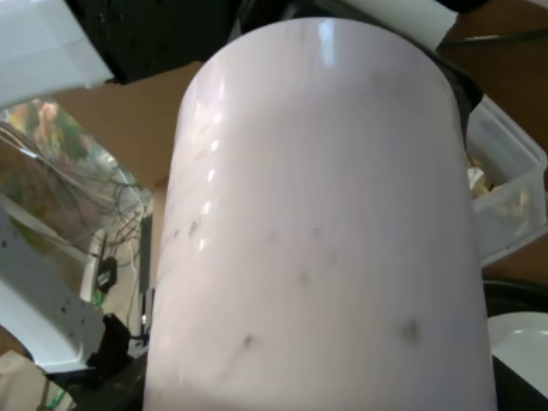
**The point at (78, 197) is how far from the camera? Measure in mm. Number only.**
2520

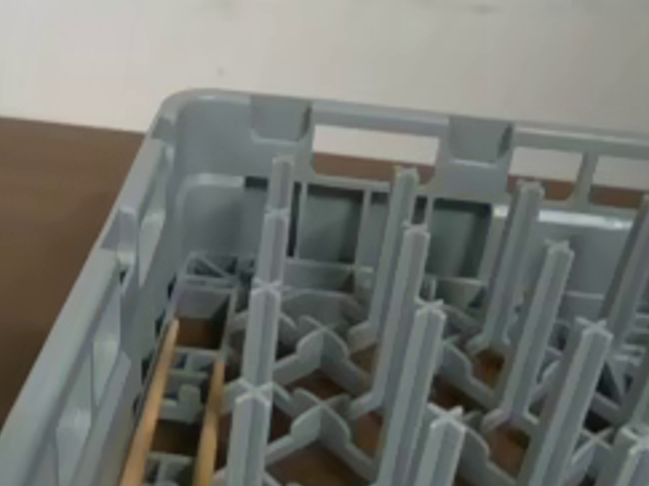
**The point at (556, 212) is how far from the camera? Measure in mm. Number only.**
445

